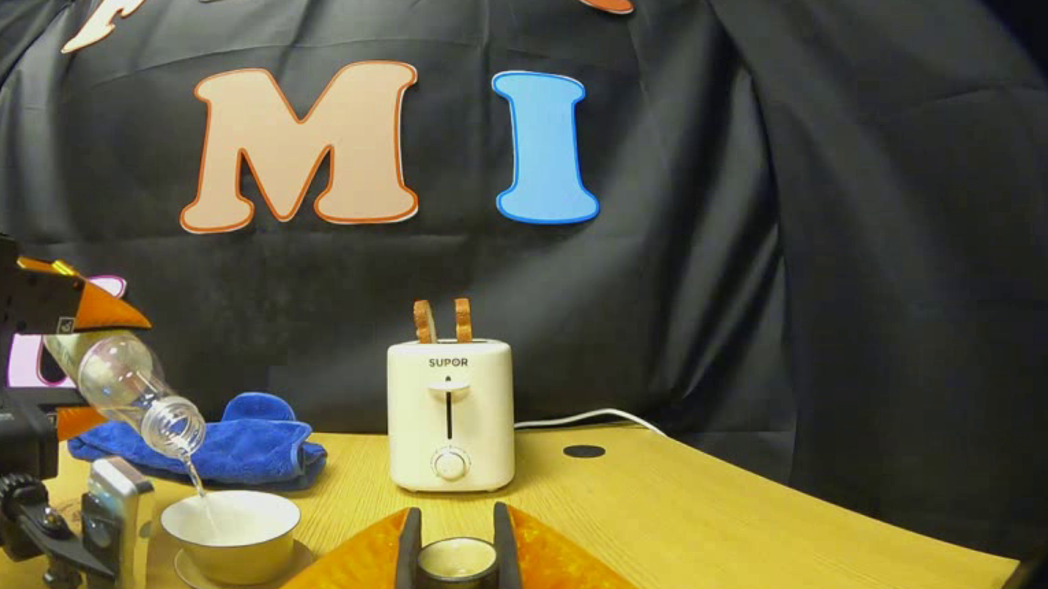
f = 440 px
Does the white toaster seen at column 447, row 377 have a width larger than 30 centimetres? No
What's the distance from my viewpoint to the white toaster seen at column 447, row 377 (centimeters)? About 41.4 centimetres
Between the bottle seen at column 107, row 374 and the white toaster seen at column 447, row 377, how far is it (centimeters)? About 29.3 centimetres
